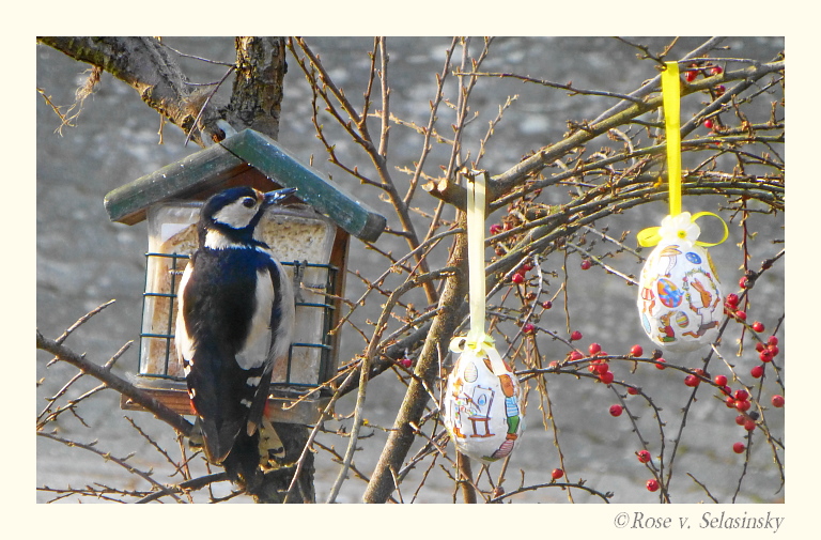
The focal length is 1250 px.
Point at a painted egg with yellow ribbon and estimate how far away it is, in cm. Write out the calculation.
Position in the image: (679, 286)
Endpoints: (675, 216), (683, 352)
Apparent size = sqrt((683 - 675)^2 + (352 - 216)^2) = 136 px
True size ≈ 9.4 cm
Distance = focal length * true size / apparent size = 1250 * 9.4 / 136 = 86.4 cm
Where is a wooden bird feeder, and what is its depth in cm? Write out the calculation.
Position in the image: (287, 236)
Endpoints: (210, 147), (299, 422)
Apparent size = sqrt((299 - 210)^2 + (422 - 147)^2) = 289 px
True size ≈ 22.6 cm
Distance = focal length * true size / apparent size = 1250 * 22.6 / 289 = 97.8 cm
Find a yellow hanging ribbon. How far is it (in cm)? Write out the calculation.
Position in the image: (476, 276)
Endpoints: (474, 175), (495, 372)
Apparent size = sqrt((495 - 474)^2 + (372 - 175)^2) = 198 px
True size ≈ 13.9 cm
Distance = focal length * true size / apparent size = 1250 * 13.9 / 198 = 87.8 cm
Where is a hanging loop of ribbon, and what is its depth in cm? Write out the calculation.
Position in the image: (672, 133)
Endpoints: (668, 62), (679, 240)
Apparent size = sqrt((679 - 668)^2 + (240 - 62)^2) = 178 px
True size ≈ 12.5 cm
Distance = focal length * true size / apparent size = 1250 * 12.5 / 178 = 87.8 cm
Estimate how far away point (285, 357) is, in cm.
97.3
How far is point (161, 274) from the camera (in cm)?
98.6
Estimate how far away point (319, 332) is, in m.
0.982
